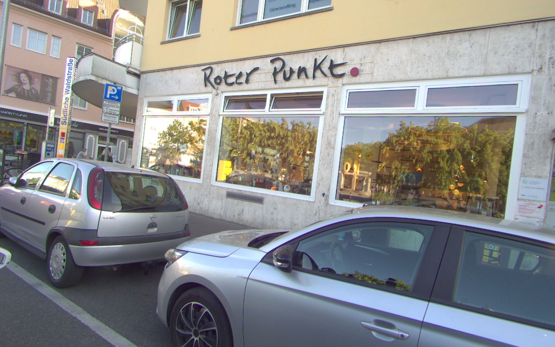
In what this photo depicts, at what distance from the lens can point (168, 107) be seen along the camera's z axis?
11.1 metres

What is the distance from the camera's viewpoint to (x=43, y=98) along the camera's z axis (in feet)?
72.2

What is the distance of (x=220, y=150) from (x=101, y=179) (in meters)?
4.97

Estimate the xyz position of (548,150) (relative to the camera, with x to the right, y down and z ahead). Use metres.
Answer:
(4.32, -0.48, 4.57)

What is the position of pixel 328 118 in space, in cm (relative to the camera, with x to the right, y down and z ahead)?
(114, -139, 652)

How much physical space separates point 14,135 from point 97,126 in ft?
27.3

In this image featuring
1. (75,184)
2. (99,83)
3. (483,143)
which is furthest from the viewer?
(483,143)

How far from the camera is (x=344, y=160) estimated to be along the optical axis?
6.72m

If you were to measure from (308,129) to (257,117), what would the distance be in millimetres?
4484

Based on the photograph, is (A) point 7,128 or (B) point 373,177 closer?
(B) point 373,177

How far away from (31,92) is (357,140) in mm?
24115

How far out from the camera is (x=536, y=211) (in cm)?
464

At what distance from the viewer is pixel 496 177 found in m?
7.67

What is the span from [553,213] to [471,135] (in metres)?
7.61

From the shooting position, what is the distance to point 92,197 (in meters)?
3.17

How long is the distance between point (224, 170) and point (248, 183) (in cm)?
98

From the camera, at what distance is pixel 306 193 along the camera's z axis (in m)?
7.31

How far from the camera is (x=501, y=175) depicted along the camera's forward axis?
6968mm

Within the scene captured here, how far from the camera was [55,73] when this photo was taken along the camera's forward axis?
73.3ft

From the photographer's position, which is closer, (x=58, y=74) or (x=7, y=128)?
(x=7, y=128)

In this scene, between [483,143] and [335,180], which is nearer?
[335,180]

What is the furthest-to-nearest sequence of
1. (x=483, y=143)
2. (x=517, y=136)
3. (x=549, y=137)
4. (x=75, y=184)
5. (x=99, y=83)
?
1. (x=483, y=143)
2. (x=99, y=83)
3. (x=517, y=136)
4. (x=549, y=137)
5. (x=75, y=184)

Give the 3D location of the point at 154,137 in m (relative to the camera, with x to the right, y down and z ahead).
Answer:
(-4.58, -1.55, 10.49)
